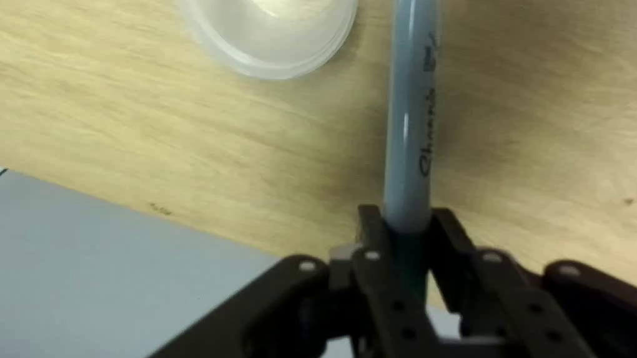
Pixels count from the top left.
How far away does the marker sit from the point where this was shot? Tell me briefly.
14.5 cm from the camera.
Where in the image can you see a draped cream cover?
The camera can't see the draped cream cover from here.
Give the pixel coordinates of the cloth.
The camera can't see the cloth from here.
